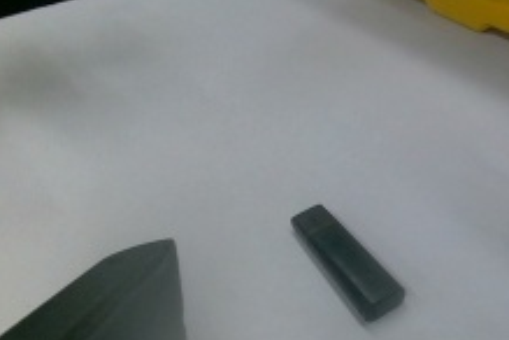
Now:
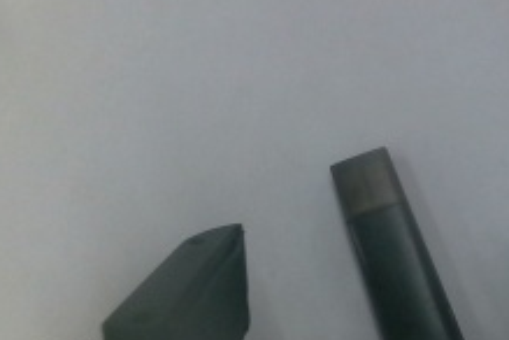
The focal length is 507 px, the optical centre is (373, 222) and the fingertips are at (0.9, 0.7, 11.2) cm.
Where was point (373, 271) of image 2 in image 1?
[328, 259]
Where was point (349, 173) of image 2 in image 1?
[302, 218]
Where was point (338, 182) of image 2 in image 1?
[296, 224]
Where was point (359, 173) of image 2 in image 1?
[308, 217]
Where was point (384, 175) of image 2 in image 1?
[323, 214]
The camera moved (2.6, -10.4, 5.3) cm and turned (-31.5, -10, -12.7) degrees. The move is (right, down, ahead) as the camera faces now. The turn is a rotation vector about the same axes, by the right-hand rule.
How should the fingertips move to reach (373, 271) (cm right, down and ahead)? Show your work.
In image 1: (328, 259)
Lens distortion: small
Without the rotation = (328, 259) rotated by (31.5, 10, 12.7) degrees = (445, -40)
Parallax in y = -40 − 271 = -311 px
Pixels from centre = -40 − 222 = -262 px
Depth = (focal length × move down − pixels from centre × move ahead) / parallax = (507 × (-10.4) − (-262) × 5.3) / (-311) = (-5272.8 − (-1388.6)) / (-311) = -3884.2 / (-311) = 12.5 cm
Right of the camera = (x − centre x) × depth / focal length = (373 − 373) × 12.5 / 507 = 0.0 cm
Down from the camera = (y − centre y) × depth / focal length = (271 − 222) × 12.5 / 507 = 1.2 cm
From the fingertips = (right, down, depth) − fingertips = (0.0, 1.2, 12.5) − (0.9, 0.7, 11.2) = (-0.9, 0.5, 1.3) cm
Between the fingers? maybe
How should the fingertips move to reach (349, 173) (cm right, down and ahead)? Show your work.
In image 1: (302, 218)
Lens distortion: small
Without the rotation = (302, 218) rotated by (31.5, 10, 12.7) degrees = (426, -100)
Parallax in y = -100 − 173 = -273 px
Pixels from centre = -100 − 222 = -322 px
Depth = (focal length × move down − pixels from centre × move ahead) / parallax = (507 × (-10.4) − (-322) × 5.3) / (-273) = (-5272.8 − (-1706.6)) / (-273) = -3566.2 / (-273) = 13.1 cm
Right of the camera = (x − centre x) × depth / focal length = (349 − 373) × 13.1 / 507 = -0.6 cm
Down from the camera = (y − centre y) × depth / focal length = (173 − 222) × 13.1 / 507 = -1.3 cm
From the fingertips = (right, down, depth) − fingertips = (-0.6, -1.3, 13.1) − (0.9, 0.7, 11.2) = (-1.5, -2.0, 1.9) cm
Between the fingers? no
